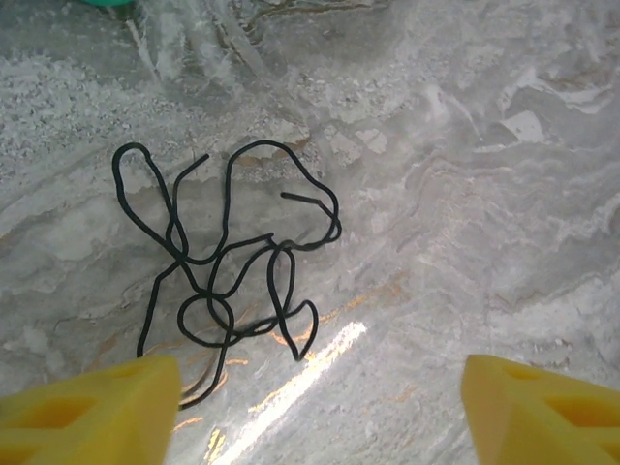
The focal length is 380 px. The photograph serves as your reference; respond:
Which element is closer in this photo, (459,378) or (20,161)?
(20,161)

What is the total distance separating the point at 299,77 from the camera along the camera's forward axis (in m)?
0.164

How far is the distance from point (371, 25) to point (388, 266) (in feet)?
0.380

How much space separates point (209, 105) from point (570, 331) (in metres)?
0.239

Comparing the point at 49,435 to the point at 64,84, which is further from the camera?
the point at 64,84

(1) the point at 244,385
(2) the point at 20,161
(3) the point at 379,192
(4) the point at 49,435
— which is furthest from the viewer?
(3) the point at 379,192

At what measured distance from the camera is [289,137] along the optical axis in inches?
6.29

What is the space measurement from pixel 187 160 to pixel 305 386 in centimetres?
10.1

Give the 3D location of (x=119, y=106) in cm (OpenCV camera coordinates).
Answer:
(-6.9, -4.5, 13.3)

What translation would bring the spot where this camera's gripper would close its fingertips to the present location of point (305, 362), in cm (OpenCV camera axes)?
(-0.5, 1.8, 6.3)

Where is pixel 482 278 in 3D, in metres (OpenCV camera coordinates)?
(0.089, 0.024, 0.201)

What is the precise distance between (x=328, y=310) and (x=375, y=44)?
0.128 m

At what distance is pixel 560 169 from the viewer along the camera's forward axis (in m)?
0.236

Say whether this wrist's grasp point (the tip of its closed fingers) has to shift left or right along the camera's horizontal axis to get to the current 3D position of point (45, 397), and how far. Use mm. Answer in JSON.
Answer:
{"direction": "left", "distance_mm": 52}

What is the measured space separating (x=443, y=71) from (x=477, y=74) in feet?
0.083

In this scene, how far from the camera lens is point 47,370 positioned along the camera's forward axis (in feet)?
0.392

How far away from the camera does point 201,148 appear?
14.4 centimetres

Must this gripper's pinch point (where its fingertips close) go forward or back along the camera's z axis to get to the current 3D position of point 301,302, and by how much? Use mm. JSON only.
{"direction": "forward", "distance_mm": 64}

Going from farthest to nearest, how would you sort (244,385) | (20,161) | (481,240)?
(481,240), (244,385), (20,161)

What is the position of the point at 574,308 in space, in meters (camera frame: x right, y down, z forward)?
(0.160, 0.047, 0.232)

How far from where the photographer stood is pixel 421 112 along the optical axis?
7.53 inches

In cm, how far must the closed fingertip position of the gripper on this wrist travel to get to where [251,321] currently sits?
6.1

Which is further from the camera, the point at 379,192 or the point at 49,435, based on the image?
the point at 379,192

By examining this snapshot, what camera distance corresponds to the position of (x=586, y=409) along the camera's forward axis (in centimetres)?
7.0

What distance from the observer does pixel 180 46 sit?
14.3cm

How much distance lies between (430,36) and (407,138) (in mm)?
59

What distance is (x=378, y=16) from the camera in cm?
18.4
